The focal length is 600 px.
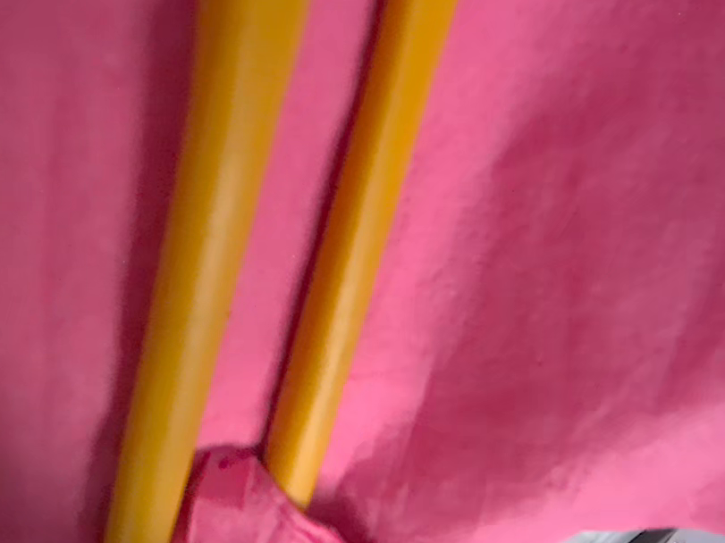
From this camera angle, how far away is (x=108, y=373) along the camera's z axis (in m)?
0.055

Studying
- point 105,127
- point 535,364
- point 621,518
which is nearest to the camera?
point 105,127

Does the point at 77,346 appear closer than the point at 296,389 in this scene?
Yes

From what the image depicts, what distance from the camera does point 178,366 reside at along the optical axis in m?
0.057

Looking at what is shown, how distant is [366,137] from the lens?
2.42 inches

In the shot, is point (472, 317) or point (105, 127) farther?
point (472, 317)

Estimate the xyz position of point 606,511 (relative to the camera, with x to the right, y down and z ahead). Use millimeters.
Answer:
(38, 37, 113)

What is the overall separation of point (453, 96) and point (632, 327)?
0.036 metres

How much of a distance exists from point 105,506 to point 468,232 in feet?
0.171

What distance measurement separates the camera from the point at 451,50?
0.064 meters

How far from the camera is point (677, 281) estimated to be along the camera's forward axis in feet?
0.268

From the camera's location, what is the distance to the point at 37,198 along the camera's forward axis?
0.044 m

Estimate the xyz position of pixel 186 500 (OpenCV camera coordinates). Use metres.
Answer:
(-0.022, 0.027, 0.071)

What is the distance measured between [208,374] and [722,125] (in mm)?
57

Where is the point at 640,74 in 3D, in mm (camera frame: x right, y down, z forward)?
(26, -18, 72)

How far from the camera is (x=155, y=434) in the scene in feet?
0.194

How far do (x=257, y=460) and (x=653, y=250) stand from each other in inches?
2.00

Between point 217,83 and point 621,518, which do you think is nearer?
point 217,83

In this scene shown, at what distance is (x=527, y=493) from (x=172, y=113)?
78mm

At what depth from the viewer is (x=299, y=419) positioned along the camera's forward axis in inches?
2.96

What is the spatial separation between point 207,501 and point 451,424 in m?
0.041

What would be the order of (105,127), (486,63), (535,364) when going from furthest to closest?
(535,364) > (486,63) > (105,127)

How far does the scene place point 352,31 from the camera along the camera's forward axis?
57mm
